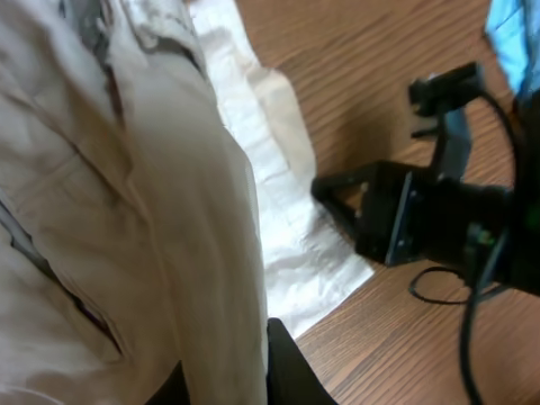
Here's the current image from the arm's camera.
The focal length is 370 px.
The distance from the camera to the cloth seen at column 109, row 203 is 27.5 cm.
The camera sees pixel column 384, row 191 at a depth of 24.2 cm.
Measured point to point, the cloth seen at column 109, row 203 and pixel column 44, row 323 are 10.4 cm apart.
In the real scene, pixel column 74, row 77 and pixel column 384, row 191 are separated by 22.8 cm, point to point.
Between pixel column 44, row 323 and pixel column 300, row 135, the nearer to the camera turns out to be pixel column 44, row 323.
